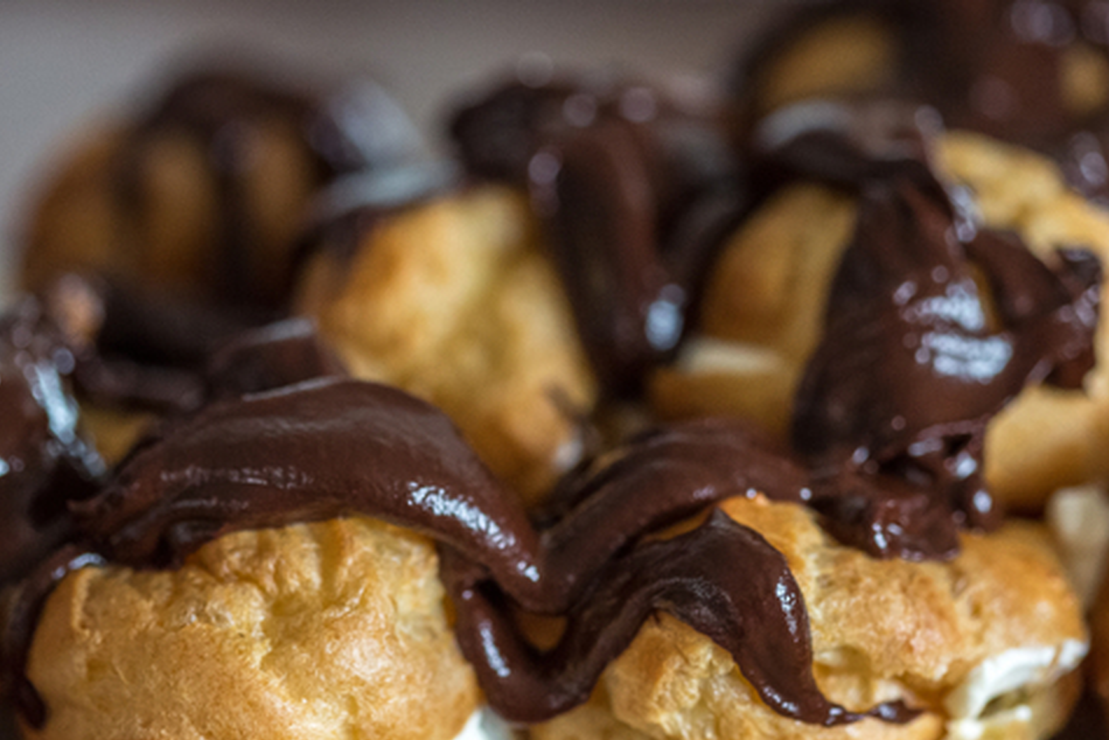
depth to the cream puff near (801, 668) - 194 mm
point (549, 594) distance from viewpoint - 201 mm
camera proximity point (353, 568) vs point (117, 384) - point (353, 568)
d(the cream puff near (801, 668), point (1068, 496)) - 51 mm
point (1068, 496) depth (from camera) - 229 mm
